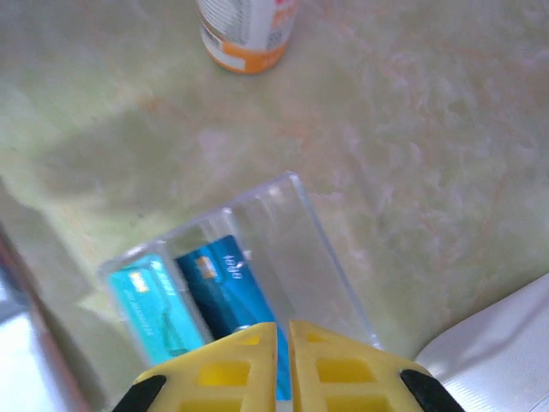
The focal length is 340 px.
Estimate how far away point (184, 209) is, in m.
0.20
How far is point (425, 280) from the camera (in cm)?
22.1
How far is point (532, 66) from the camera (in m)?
0.24
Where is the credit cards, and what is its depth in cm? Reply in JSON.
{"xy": [159, 310], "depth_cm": 16.7}
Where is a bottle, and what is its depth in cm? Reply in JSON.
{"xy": [250, 35], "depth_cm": 16.0}
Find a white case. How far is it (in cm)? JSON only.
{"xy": [506, 352], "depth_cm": 17.6}
